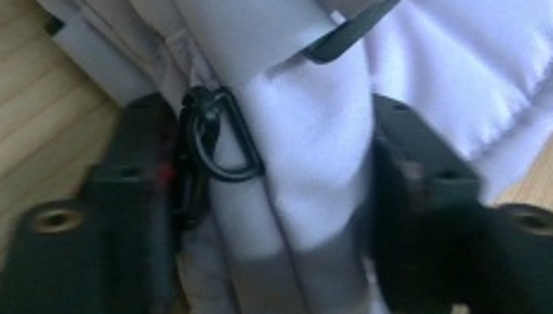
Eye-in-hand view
How much distance separates the camera from point (178, 267)?
a. 4.3 centimeters
b. 37.7 centimeters
c. 8.9 centimeters
d. 18.3 centimeters
Answer: c
From this vantage point, how far off is point (326, 308)?
a. 24.5 centimeters
b. 14.3 centimeters
c. 8.4 centimeters
Answer: c
Kindly provide the distance between point (278, 231) and point (312, 231).
Answer: 0.5 centimeters
what depth is point (178, 56) at
a. 8.2 centimeters
b. 12.9 centimeters
c. 20.4 centimeters
d. 32.1 centimeters
Answer: a
Please tell me the depth of point (355, 286) as seen from the camera.
a. 17.5 centimeters
b. 8.5 centimeters
Answer: b
What distance is there between point (178, 56) and point (242, 274)?
a. 5.5 centimeters
b. 3.6 centimeters
Answer: b
